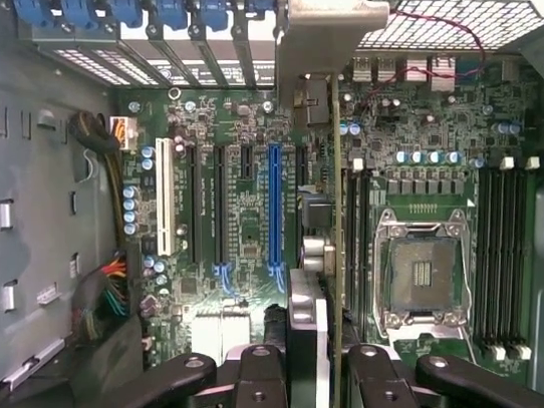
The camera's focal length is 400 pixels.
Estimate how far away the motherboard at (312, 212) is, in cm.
30.6
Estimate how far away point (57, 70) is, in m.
0.22
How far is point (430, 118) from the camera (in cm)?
29.3
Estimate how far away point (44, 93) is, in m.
0.21
